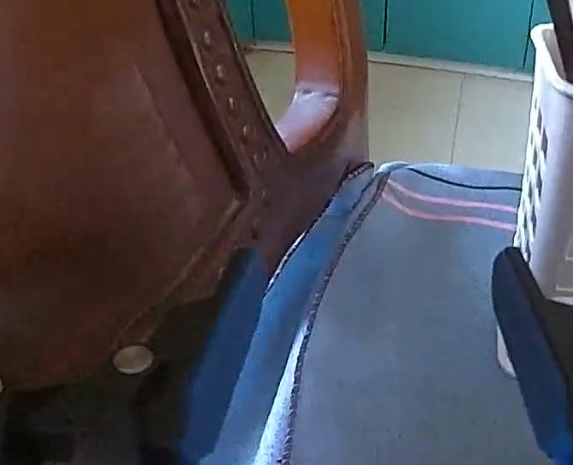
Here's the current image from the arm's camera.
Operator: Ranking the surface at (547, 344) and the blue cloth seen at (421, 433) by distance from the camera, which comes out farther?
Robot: The blue cloth seen at (421, 433).
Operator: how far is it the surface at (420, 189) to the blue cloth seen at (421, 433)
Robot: 16.9 cm.
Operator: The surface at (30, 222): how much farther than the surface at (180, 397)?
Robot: 4.4 cm.
